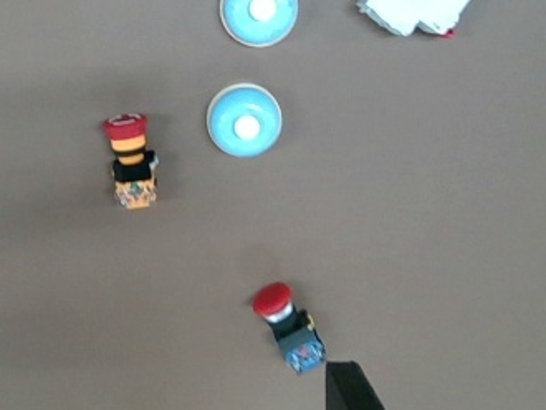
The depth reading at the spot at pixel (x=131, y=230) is 0.577 m.
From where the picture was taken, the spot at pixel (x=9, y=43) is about 0.513 m away.
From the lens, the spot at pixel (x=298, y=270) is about 0.608 m away.
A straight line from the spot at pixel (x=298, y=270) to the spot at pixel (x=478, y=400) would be 0.224 m long.
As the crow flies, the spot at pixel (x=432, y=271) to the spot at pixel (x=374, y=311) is 0.064 m.
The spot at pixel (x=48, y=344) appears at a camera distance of 0.602 m.
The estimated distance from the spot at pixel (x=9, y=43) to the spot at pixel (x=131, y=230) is 0.198 m.
